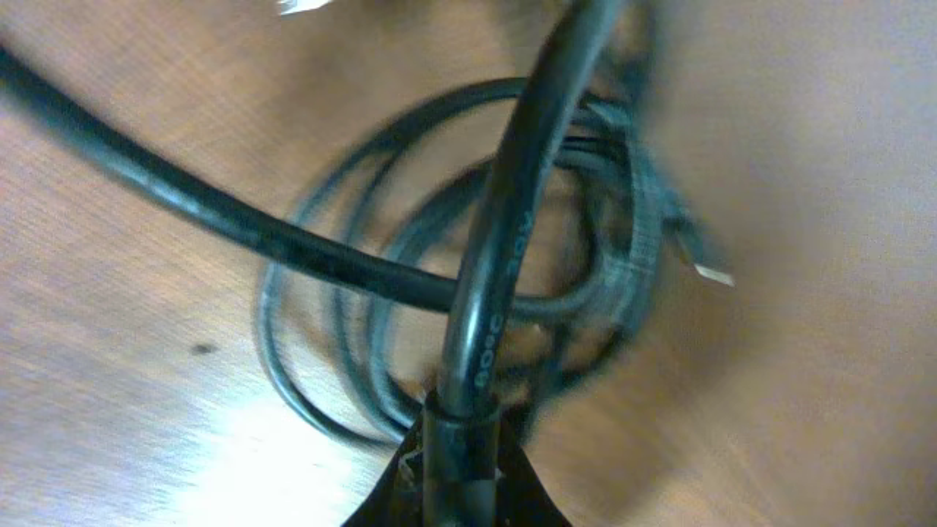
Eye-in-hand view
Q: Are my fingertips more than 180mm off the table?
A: Nope.
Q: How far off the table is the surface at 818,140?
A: 0mm.
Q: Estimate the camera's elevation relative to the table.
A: 154mm.
